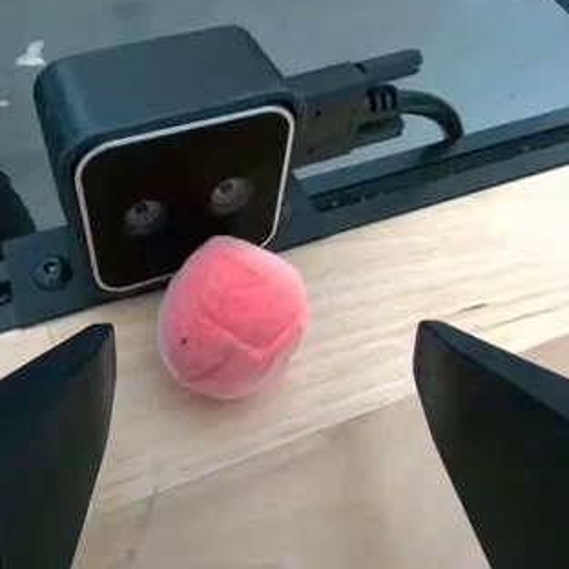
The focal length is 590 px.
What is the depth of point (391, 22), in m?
1.555
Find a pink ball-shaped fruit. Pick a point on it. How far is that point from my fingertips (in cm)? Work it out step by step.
Where the fingertips would meet: at (262, 347), depth ~ 10.9 cm
Pink ball-shaped fruit: at (236, 316), depth ~ 11.3 cm
Forward = object depth - fingertip depth = 11.3 - 10.9 = 0.4 cm
Right of the fingertips ~ -0.5 cm
Down from the fingertips ~ -0.5 cm
Distance = sqrt(forward**2 + right**2 + down**2) = sqrt(0.4**2 + (-0.5)**2 + (-0.5)**2) = 0.8 cm
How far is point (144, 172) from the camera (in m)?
0.107
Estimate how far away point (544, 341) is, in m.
0.139
